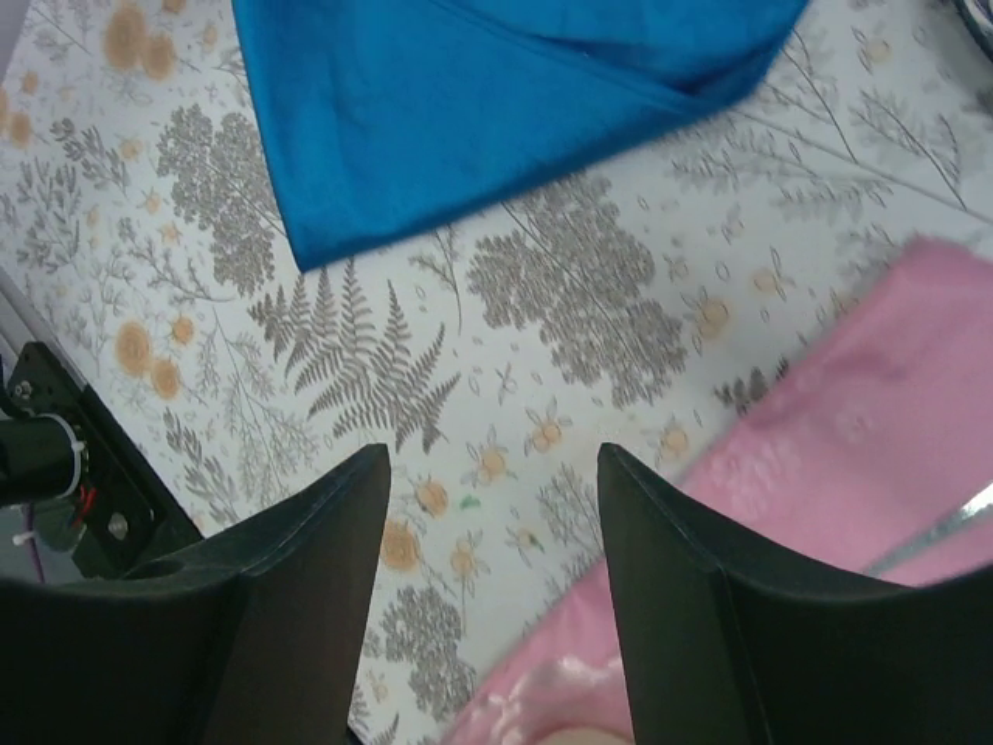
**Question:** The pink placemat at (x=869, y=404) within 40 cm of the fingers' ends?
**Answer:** yep

